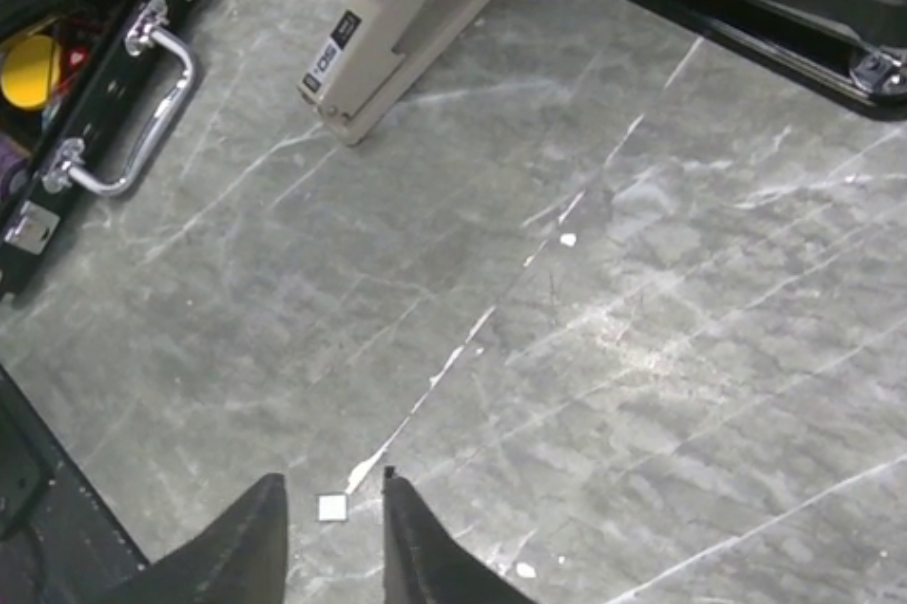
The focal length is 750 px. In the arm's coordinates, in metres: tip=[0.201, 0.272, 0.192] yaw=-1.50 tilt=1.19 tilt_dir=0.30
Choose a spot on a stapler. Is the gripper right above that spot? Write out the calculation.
Stapler: at (854, 21)
Spot straight below the gripper: (564, 543)
Offset right in the image ≈ 0.119 m
Offset up in the image ≈ 0.166 m
Image right, in the arm's axes = (cos(yaw), sin(yaw)) = (cos(-1.50), sin(-1.50)) = (0.071, -0.997)
Image up, in the arm's axes = (-sin(yaw), cos(yaw)) = (0.997, 0.071)
Move = offset right × image right + offset up × image up = 0.119 × (0.071, -0.997) + 0.166 × (0.997, 0.071) = (0.174, -0.107) m
New position = tip + move = (0.201, 0.272) + (0.174, -0.107) = (0.375, 0.165) m
Distance to move = √(0.174² + (-0.107)²) = 0.204 m
Lined up (within 0.02 m)? 0.204 ≥ 0.02, so no
